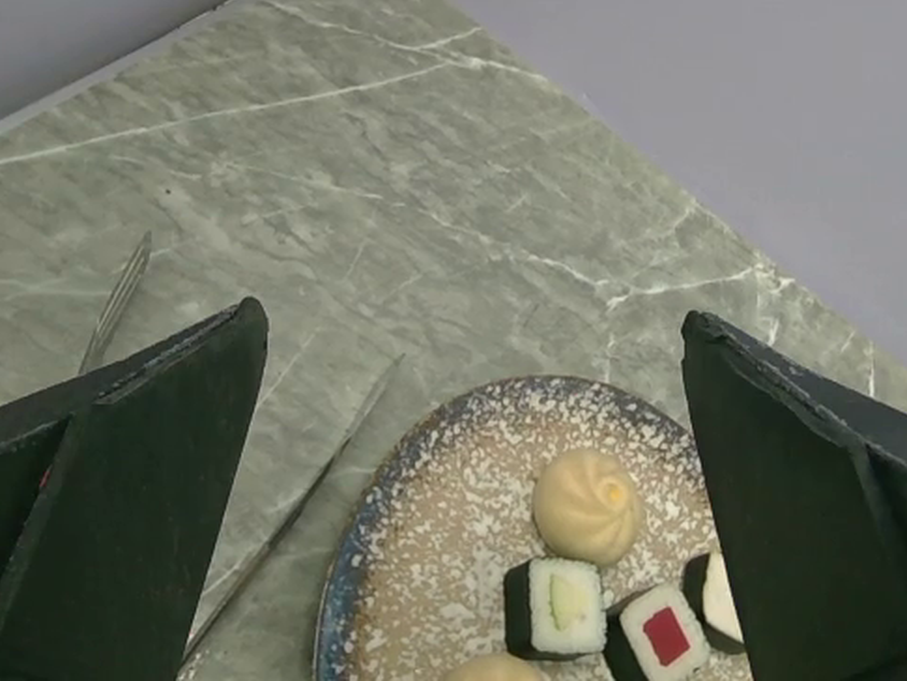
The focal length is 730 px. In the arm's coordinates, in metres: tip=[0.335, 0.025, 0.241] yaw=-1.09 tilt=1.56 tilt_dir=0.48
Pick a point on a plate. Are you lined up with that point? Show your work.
Plate: at (447, 532)
Spot straight below the gripper: (231, 580)
Gap right in the picture ≈ 0.093 m
Gap up in the picture ≈ 0.032 m
Picture right, in the arm's axes = (cos(yaw), sin(yaw)) = (cos(-1.09), sin(-1.09)) = (0.462, -0.887)
Picture up, in the arm's axes = (-sin(yaw), cos(yaw)) = (0.887, 0.462)
Move = gap right × picture right + gap up × picture up = 0.093 × (0.462, -0.887) + 0.032 × (0.887, 0.462) = (0.071, -0.068) m
Goal = tip + move = (0.335, 0.025) + (0.071, -0.068) = (0.406, -0.043) m
Distance to move = √(0.071² + (-0.068)²) = 0.098 m
Lined up (within 0.02 m)? 0.098 ≥ 0.02, so no
